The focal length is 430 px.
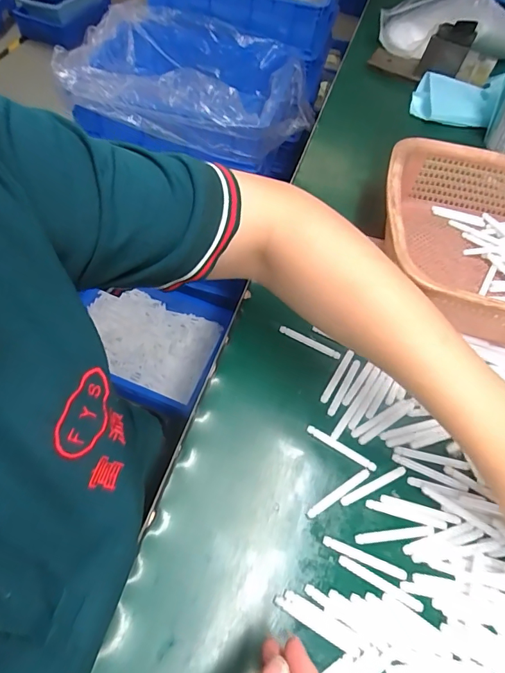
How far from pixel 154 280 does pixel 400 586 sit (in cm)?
26.3

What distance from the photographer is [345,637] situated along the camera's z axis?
0.964 feet

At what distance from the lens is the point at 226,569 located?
305mm

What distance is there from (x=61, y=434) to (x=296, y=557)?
0.189m

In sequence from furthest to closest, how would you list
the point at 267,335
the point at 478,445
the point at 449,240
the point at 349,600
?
1. the point at 449,240
2. the point at 267,335
3. the point at 349,600
4. the point at 478,445

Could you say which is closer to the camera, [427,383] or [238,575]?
[427,383]

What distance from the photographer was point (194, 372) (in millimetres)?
1110

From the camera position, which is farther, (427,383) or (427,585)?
(427,585)

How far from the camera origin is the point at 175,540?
1.025 ft

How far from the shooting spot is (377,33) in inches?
25.02

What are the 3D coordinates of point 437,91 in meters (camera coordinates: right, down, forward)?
(0.252, -0.337, 0.586)

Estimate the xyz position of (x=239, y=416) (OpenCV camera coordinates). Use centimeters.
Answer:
(-1.2, 6.5, 36.0)

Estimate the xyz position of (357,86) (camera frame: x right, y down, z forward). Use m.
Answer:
(0.161, -0.387, 0.650)

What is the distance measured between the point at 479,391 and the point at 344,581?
6.25 inches

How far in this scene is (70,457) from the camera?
225mm

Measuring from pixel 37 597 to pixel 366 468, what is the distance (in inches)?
9.31

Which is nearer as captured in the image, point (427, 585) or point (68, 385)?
point (68, 385)

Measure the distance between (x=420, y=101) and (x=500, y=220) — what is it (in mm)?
223

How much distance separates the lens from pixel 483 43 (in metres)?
0.604

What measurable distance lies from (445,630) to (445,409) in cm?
15.1

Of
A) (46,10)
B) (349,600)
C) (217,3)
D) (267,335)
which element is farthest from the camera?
(46,10)

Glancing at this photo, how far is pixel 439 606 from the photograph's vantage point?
309 mm

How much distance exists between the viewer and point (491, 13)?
22.75 inches
